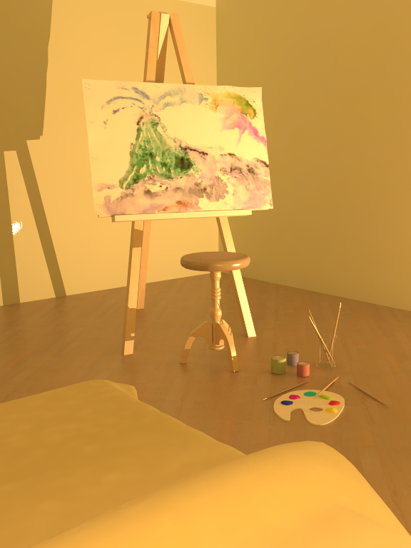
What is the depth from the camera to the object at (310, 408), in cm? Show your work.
Edges: (274, 402), (343, 410)
Real size parallel to the image plane ≈ 29.4 cm
Apparent size = √((343 − 274)² + (410 − 402)²) = 69 px
Focal length ≈ 630 px
Distance from the camera = focal length × real size ÷ apparent size = 630 × 29.4 ÷ 69 = 268.4 cm
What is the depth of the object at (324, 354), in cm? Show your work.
Edges: (327, 332), (327, 368)
Real size parallel to the image plane ≈ 17.8 cm
Apparent size = 368 − 332 = 36 px
Distance from the camera = focal length × real size ÷ apparent size = 630 × 17.8 ÷ 36 = 311.5 cm
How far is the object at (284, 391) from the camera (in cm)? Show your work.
Edges: (263, 400), (307, 381)
Real size parallel to the image plane ≈ 21.5 cm
Apparent size = √((307 − 263)² + (400 − 381)²) = 48 px
Distance from the camera = focal length × real size ÷ apparent size = 630 × 21.5 ÷ 48 = 282.2 cm
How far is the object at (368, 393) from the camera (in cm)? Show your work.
Edges: (348, 382), (387, 406)
Real size parallel to the image plane ≈ 20.3 cm
Apparent size = √((387 − 348)² + (406 − 382)²) = 46 px
Distance from the camera = focal length × real size ÷ apparent size = 630 × 20.3 ÷ 46 = 278.0 cm
